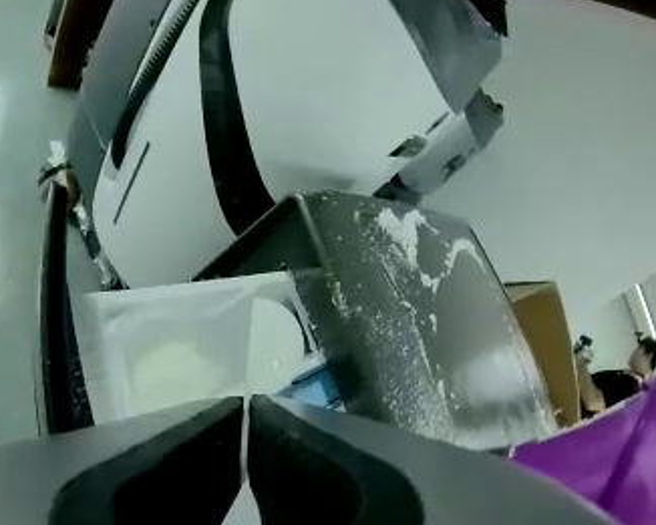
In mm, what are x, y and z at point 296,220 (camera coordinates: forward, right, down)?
(188, -19, -26)

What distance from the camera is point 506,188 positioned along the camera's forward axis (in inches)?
49.55

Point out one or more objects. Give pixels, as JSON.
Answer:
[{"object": "tub", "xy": [636, 473]}, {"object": "drawer", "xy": [174, 348]}]

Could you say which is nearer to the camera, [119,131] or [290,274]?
[290,274]

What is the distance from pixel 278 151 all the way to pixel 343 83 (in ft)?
0.418

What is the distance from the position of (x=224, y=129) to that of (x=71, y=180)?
24.46 inches

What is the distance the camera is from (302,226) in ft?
0.606

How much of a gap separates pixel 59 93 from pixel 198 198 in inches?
45.50

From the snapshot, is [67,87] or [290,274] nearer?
[290,274]

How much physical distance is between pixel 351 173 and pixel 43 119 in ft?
3.898

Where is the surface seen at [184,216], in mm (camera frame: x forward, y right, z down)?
(477, -245, -80)

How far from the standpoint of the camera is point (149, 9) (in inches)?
14.29

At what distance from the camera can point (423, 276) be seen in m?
0.270

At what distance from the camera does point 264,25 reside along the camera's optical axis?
321 mm

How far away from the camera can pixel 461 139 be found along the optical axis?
0.998 m

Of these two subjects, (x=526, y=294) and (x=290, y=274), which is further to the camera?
(x=526, y=294)

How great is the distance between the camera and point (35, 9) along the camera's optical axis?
927 millimetres

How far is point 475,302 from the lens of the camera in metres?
0.368
